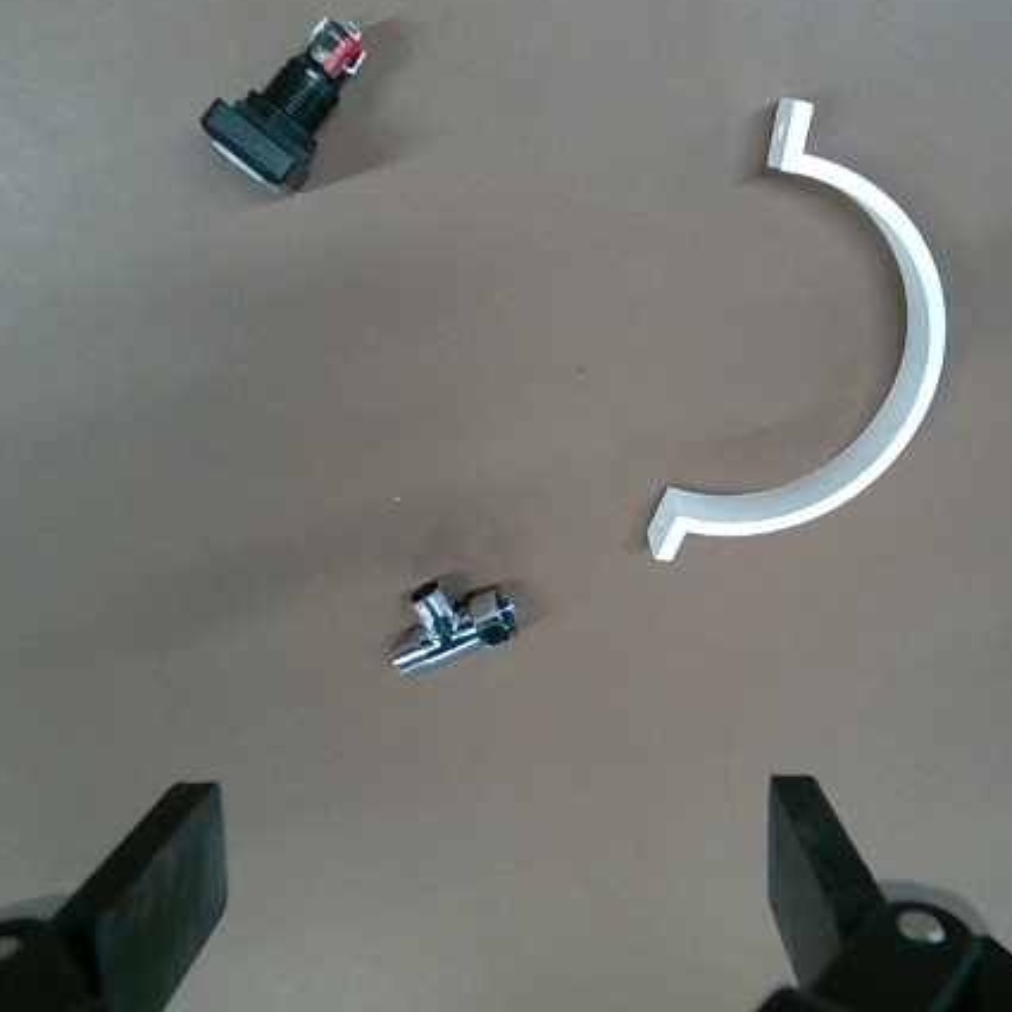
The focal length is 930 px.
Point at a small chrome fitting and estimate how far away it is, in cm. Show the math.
Position in the image: (455, 627)
Opposite edges: (435, 579), (460, 654)
Apparent size = √((460 − 435)² + (654 − 579)²) = 79 px
True size ≈ 3.8 cm
Distance from the camera = focal length × true size / apparent size = 930 × 3.8 / 79 = 44.7 cm
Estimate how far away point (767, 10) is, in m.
0.34
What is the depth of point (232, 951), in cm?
50.5
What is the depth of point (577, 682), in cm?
44.6
